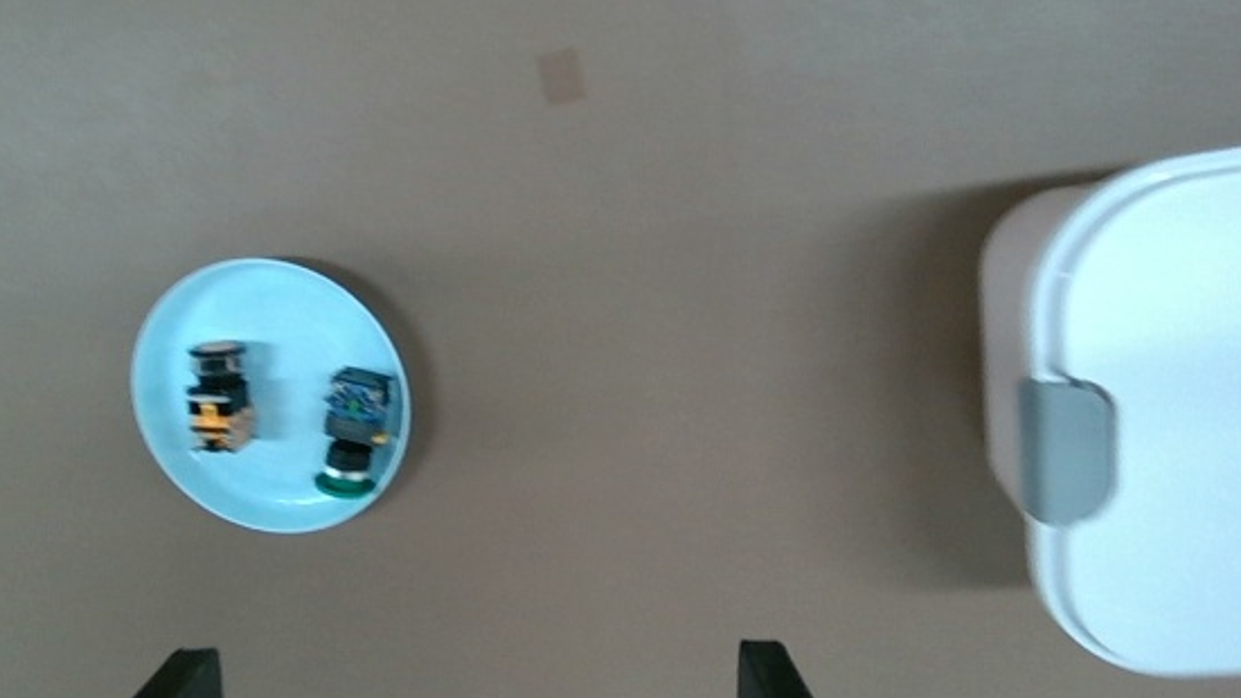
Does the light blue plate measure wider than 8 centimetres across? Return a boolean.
true
